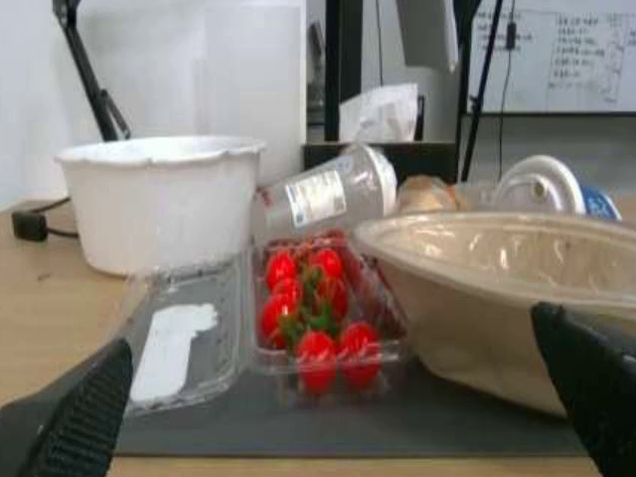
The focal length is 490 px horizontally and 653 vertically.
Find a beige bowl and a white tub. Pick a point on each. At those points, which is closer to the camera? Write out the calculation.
Beige bowl: pixel (468, 273), depth ~ 23.3 cm
White tub: pixel (160, 204), depth ~ 44.0 cm
Depths: 23.3 < 44.0
Closer to the camera: beige bowl
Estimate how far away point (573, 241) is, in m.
0.308
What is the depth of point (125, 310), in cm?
39.6
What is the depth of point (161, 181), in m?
0.432
